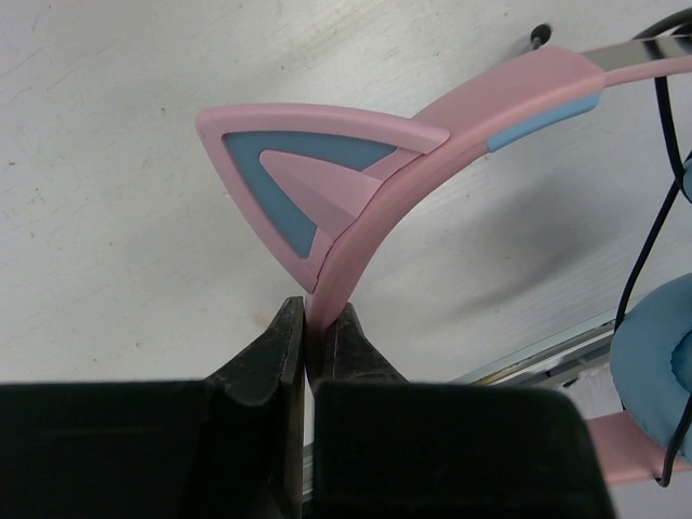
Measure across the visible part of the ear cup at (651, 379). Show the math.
True size ≈ 5.9 cm
Edge pixels: (651, 292), (651, 437)
Size in pixels = 437 - 292 = 145 px
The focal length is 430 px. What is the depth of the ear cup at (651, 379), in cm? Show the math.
Distance from the camera = focal length * true size / size in pixels = 430 * 5.9 / 145 = 17.5 cm
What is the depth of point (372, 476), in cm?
3.1
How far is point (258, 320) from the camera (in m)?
0.281
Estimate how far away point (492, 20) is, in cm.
21.6
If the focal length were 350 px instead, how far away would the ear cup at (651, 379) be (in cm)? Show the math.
Distance from the camera = focal length * true size / size in pixels = 350 * 5.9 / 145 = 14.2 cm
